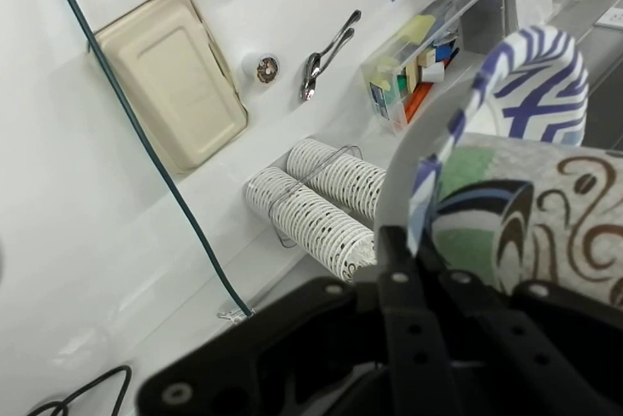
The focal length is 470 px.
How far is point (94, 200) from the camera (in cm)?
68.6
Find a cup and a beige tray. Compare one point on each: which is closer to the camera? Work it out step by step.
Cup: at (535, 90), depth ≈ 21.2 cm
Beige tray: at (178, 81), depth ≈ 61.6 cm
Comparison: 21.2 < 61.6
Answer: cup
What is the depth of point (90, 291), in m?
0.745
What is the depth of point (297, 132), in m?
0.892
